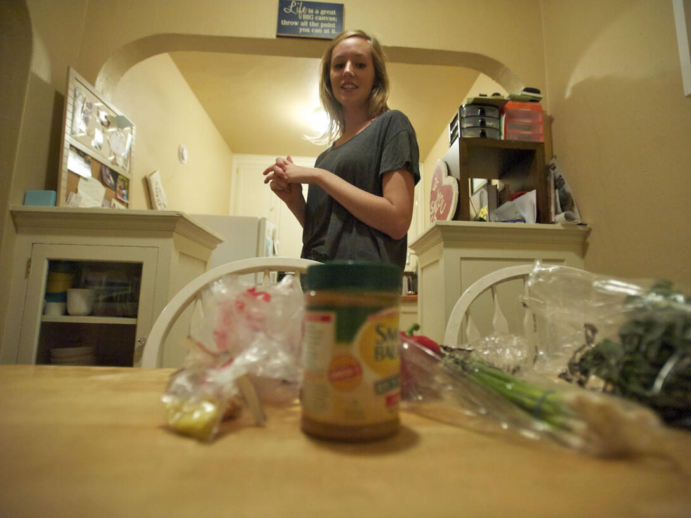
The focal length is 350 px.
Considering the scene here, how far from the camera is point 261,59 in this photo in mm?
2437

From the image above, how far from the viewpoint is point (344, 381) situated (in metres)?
0.24

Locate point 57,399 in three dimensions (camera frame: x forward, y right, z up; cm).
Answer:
(34, -27, -13)

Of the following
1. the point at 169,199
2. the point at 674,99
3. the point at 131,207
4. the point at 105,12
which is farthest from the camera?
the point at 169,199

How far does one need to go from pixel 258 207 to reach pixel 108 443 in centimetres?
397

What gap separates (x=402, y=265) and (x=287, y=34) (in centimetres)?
128

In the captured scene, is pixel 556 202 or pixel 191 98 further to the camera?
pixel 191 98

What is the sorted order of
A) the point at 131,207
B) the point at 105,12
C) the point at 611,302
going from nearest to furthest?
the point at 611,302 → the point at 105,12 → the point at 131,207

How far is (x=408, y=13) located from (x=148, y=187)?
1717 mm

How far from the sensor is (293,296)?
0.34 m

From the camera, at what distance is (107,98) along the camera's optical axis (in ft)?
5.29

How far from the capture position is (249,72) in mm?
2612

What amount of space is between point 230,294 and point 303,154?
12.8ft

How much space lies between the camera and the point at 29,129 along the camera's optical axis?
125 cm

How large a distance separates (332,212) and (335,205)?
0.06 feet

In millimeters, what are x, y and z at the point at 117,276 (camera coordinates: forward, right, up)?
(1274, -799, -61)

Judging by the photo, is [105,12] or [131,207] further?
[131,207]

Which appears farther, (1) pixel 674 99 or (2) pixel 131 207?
(2) pixel 131 207

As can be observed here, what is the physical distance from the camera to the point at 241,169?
409 centimetres

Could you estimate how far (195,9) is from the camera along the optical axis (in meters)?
1.59

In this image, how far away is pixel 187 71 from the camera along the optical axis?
2623 millimetres

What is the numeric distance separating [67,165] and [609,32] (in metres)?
1.92

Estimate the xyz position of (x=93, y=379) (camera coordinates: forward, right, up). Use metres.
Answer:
(0.42, -0.29, -0.14)
